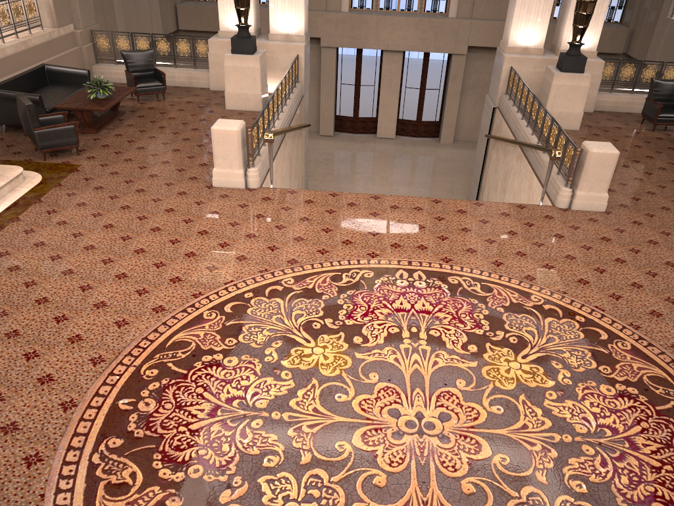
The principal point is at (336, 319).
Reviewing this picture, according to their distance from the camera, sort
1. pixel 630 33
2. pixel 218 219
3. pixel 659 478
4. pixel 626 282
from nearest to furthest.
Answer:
pixel 659 478 < pixel 626 282 < pixel 218 219 < pixel 630 33

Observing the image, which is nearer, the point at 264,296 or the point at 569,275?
the point at 264,296

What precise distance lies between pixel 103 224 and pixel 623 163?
792cm

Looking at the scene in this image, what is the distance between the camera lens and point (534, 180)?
880 centimetres

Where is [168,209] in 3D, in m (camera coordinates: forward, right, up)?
(7.31, -2.13, 1.38)

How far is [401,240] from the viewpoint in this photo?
22.6 ft

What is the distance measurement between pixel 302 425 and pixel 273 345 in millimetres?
1010

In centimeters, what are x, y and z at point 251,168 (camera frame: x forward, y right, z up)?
(787, -116, 204)

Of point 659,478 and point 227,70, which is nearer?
point 659,478

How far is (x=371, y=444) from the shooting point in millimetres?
4224

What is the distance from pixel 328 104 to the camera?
61.3ft

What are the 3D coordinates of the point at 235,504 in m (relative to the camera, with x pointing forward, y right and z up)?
(3.76, -0.65, -1.20)

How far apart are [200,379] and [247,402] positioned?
49 cm

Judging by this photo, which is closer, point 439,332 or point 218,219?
point 439,332

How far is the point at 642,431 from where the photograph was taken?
443 centimetres

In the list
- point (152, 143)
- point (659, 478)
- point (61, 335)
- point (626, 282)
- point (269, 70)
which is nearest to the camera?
point (659, 478)

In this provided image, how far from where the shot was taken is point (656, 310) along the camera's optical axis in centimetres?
583

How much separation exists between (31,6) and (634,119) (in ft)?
38.4

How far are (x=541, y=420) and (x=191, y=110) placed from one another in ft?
29.6

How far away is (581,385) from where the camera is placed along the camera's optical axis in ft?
15.9

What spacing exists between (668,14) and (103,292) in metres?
16.3

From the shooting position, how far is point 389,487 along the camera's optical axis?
12.8 ft

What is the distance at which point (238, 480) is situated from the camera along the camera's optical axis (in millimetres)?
3915
